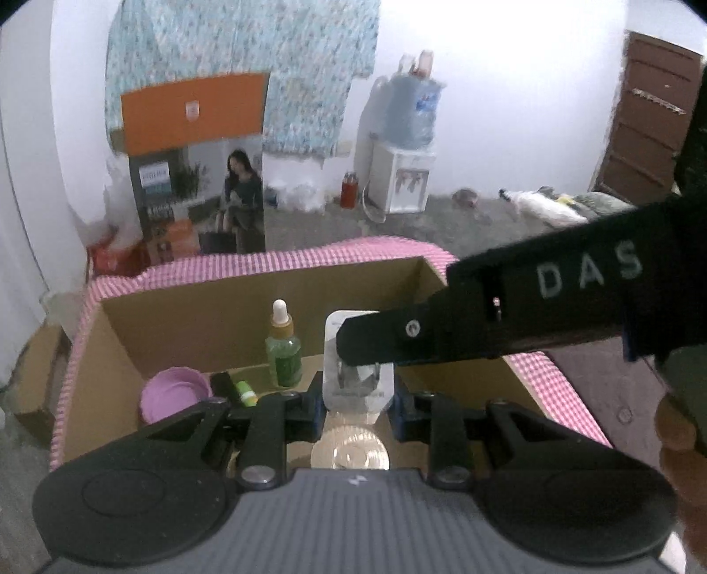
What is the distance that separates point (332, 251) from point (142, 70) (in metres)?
1.505

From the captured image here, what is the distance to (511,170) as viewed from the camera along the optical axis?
1988 millimetres

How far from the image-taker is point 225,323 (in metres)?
0.296

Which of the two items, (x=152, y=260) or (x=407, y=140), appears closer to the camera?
(x=152, y=260)

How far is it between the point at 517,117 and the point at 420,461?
2.210 metres

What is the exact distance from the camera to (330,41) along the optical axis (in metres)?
1.239

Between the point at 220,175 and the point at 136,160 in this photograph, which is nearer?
the point at 136,160

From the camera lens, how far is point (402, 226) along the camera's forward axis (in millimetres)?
1620

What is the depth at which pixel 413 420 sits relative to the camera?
0.321ft

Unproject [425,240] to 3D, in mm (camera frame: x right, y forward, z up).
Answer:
(340, 1550, 284)

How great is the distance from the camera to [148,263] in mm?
1082

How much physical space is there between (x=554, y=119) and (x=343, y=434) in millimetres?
2518

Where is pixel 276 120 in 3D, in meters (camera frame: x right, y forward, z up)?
(-0.392, 1.445, 0.895)

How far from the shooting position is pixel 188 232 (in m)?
1.029

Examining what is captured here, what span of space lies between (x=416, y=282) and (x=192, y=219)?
0.943 m

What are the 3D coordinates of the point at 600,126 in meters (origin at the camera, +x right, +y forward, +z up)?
(2.044, 1.890, 1.438)

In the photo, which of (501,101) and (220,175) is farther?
(501,101)

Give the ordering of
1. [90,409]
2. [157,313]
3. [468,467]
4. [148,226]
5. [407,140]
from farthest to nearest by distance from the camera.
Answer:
[407,140] → [148,226] → [157,313] → [90,409] → [468,467]

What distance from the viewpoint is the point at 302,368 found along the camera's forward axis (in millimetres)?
338

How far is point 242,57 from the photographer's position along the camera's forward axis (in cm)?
117.9

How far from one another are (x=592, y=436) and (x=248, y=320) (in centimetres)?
39.7

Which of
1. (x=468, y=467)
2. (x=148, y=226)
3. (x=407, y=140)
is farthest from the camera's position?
(x=407, y=140)

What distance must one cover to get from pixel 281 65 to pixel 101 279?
4.590 ft
